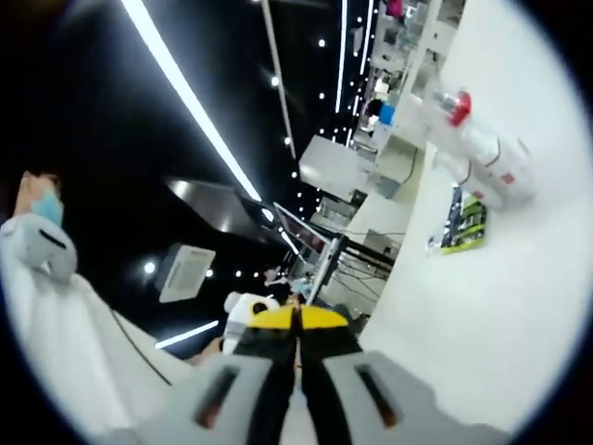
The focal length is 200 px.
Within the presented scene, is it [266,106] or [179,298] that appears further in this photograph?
[266,106]

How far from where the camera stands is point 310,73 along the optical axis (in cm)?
339.3

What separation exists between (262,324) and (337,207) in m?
5.572

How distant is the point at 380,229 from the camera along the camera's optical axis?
6.298 feet

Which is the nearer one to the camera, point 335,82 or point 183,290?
point 183,290

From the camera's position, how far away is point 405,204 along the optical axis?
2.969 metres

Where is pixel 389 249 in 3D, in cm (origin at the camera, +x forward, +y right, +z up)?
(205.0, 105.7, -34.3)

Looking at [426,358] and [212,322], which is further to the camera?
[212,322]

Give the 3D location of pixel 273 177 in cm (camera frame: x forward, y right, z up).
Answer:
(435.9, -55.6, 97.7)

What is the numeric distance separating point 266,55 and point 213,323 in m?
5.884

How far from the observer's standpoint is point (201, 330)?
3699 mm

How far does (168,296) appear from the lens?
2.207 metres

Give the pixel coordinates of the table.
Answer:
[482,315]

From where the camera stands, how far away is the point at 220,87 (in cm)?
195.1

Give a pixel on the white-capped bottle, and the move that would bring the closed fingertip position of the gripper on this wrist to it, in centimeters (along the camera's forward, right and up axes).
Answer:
(455, 171), offset (3.1, 16.4, 10.9)

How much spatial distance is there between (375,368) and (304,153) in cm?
516.2

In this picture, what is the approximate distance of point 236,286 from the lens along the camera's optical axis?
4.807m

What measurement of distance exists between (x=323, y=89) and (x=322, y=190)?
2.808 m

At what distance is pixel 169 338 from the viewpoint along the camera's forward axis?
107.56 inches

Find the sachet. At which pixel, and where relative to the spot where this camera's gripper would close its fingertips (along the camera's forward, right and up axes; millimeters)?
(459,225), offset (113, 257, 46)
